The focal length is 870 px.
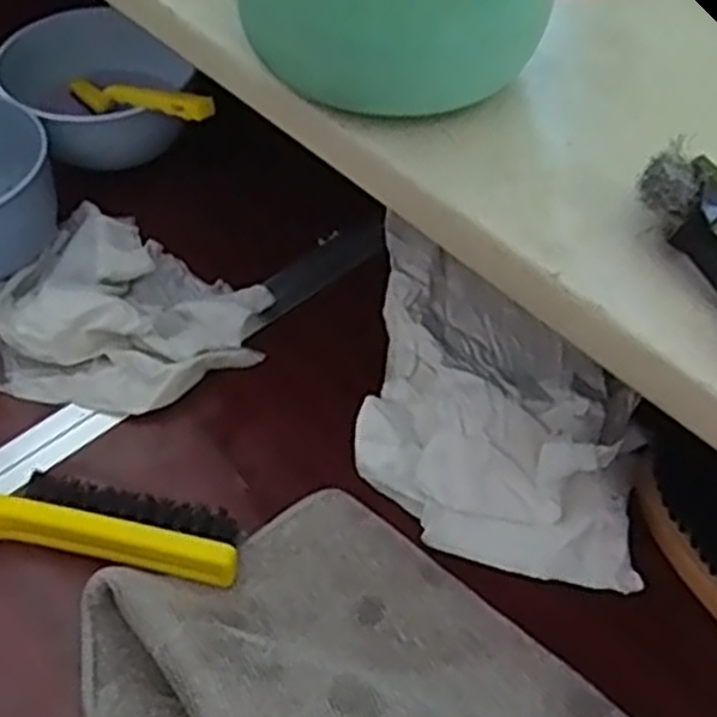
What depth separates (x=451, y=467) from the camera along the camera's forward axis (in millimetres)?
366

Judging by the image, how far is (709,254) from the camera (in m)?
0.240

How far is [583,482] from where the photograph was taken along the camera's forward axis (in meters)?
0.362

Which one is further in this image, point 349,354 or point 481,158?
point 349,354

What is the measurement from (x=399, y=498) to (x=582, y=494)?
0.076m

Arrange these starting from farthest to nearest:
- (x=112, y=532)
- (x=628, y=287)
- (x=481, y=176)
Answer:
1. (x=112, y=532)
2. (x=481, y=176)
3. (x=628, y=287)

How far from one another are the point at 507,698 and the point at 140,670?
13.4 centimetres

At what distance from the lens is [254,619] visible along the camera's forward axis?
1.087 ft

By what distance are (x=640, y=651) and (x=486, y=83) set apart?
233mm

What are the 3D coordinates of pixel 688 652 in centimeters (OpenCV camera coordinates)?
(13.2, 11.8, 35.0)

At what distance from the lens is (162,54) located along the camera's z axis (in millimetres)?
540

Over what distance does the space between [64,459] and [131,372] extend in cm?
4.8

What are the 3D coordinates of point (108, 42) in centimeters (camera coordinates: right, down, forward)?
(-15.1, -19.1, 52.3)

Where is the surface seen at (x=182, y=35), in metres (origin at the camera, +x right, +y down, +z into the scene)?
(-0.066, -0.121, 0.324)

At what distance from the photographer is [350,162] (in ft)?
0.923

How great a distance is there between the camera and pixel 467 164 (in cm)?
27.7

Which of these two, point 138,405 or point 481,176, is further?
point 138,405

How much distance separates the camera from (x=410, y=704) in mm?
292

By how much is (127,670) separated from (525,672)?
146 millimetres

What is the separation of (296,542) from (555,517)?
0.106 metres

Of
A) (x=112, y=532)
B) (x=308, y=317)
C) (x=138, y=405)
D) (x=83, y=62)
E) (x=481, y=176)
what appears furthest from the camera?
(x=83, y=62)

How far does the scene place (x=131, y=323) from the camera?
39.8cm

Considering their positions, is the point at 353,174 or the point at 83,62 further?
the point at 83,62
